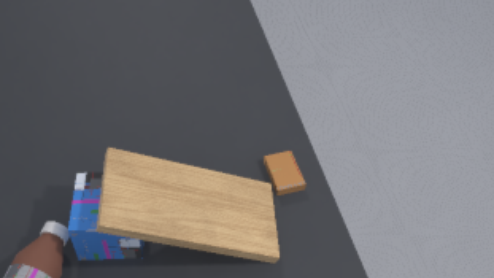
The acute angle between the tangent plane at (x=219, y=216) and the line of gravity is 67 degrees.
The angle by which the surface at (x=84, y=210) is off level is 0 degrees.
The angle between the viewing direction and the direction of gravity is 40 degrees.
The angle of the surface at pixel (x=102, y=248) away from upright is 0 degrees.
